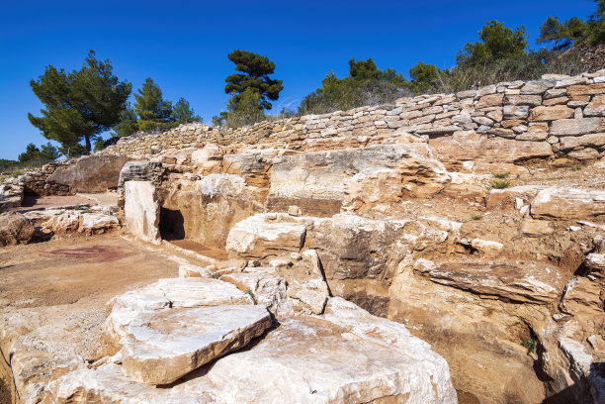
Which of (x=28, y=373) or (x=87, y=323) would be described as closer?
(x=28, y=373)

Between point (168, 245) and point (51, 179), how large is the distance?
26.6ft

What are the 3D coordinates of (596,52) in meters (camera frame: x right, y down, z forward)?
(7.70, -3.89, 7.50)

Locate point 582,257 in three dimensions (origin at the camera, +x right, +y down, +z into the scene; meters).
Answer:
(2.30, 0.46, 2.36)

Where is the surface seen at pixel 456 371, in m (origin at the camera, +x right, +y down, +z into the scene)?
(1.40, 1.55, 2.62)

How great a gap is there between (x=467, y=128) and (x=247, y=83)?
14.0m

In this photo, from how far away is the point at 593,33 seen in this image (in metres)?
8.91

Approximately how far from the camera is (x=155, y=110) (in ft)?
59.8

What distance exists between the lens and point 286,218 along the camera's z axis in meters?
3.74

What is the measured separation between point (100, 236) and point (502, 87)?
817cm

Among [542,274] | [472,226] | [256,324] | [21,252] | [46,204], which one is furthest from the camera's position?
[46,204]

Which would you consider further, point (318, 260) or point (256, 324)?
point (318, 260)

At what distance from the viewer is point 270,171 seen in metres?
5.34

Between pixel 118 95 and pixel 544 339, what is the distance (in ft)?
68.9

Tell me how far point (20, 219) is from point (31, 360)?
450cm

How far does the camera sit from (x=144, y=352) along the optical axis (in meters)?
1.45

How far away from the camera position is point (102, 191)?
33.9 ft

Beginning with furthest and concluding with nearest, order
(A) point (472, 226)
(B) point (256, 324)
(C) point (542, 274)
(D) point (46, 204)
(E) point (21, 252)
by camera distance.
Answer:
(D) point (46, 204)
(E) point (21, 252)
(A) point (472, 226)
(C) point (542, 274)
(B) point (256, 324)

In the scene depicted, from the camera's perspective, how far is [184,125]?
506 inches

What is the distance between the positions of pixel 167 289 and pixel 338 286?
1.70m

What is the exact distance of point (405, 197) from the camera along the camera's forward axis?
158 inches

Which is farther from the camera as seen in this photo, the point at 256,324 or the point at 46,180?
the point at 46,180

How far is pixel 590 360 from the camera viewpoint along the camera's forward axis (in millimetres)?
1878
